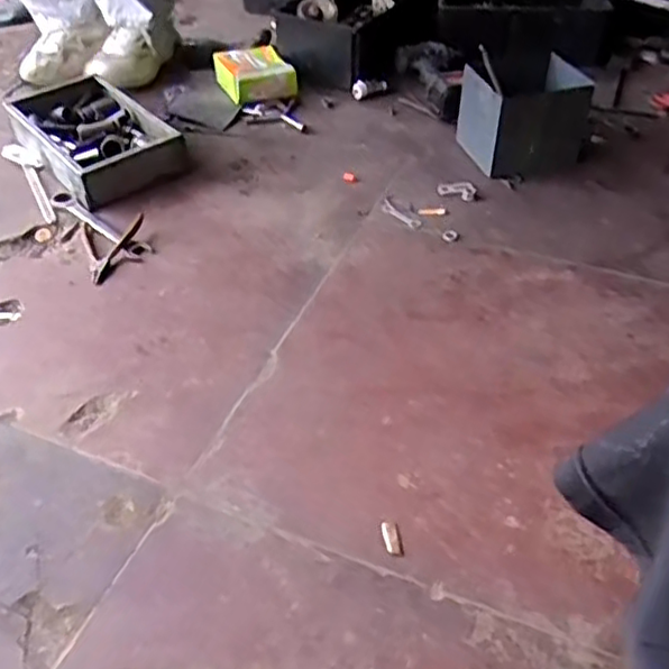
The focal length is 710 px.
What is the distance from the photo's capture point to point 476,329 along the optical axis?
985mm

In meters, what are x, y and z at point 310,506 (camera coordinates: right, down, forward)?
(-0.027, 0.190, 0.787)

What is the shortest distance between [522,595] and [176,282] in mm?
651

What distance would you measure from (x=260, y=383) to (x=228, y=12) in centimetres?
124.0

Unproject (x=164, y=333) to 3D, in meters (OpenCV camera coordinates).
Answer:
(-0.235, -0.001, 0.985)

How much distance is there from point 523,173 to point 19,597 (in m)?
1.002

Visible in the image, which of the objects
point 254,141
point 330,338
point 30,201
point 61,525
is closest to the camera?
point 61,525

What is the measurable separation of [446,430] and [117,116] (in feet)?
2.918

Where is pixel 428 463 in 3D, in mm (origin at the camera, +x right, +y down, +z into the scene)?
(109, 149, 829)

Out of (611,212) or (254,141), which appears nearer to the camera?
(611,212)

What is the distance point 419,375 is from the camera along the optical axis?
0.931 metres

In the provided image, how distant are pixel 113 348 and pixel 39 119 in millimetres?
617

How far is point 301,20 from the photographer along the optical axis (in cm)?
149.5

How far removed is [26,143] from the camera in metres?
1.339

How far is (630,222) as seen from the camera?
3.753 ft

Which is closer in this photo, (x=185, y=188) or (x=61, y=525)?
(x=61, y=525)

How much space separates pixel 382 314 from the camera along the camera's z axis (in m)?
1.025

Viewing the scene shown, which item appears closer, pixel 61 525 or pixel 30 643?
pixel 30 643

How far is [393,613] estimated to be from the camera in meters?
0.698

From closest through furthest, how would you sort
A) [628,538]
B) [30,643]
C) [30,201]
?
[628,538], [30,643], [30,201]

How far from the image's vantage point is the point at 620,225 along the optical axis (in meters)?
1.137

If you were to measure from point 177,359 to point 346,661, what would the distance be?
45.5 cm

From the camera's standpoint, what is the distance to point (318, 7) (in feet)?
5.030
